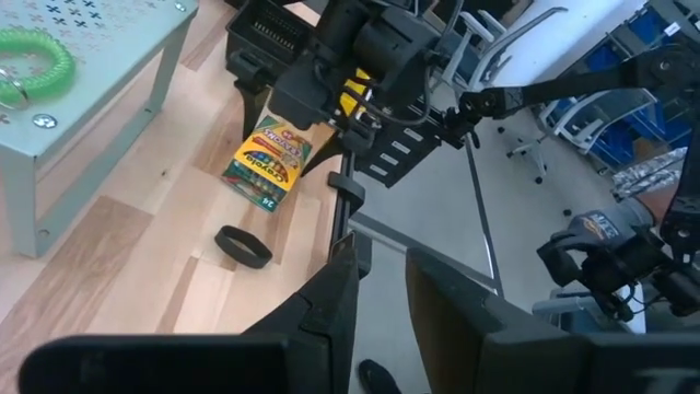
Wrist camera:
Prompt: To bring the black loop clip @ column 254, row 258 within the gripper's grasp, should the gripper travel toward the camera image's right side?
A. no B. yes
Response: A

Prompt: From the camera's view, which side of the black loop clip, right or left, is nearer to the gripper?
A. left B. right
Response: B

